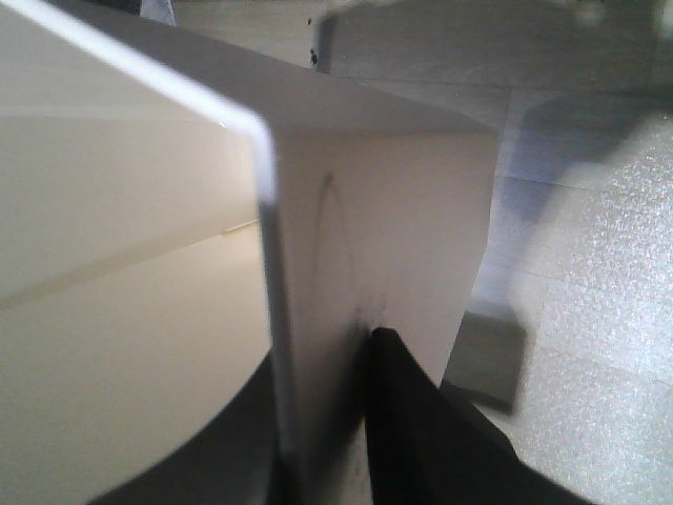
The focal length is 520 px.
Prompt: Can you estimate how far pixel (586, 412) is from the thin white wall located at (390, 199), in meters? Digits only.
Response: 0.685

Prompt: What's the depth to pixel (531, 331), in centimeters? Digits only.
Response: 72.0

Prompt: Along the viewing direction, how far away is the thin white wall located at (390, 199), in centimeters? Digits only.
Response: 12.5

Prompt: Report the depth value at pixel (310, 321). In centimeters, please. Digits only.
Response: 8.8

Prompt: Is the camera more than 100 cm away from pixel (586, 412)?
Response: no

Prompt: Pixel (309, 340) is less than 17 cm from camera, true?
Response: yes

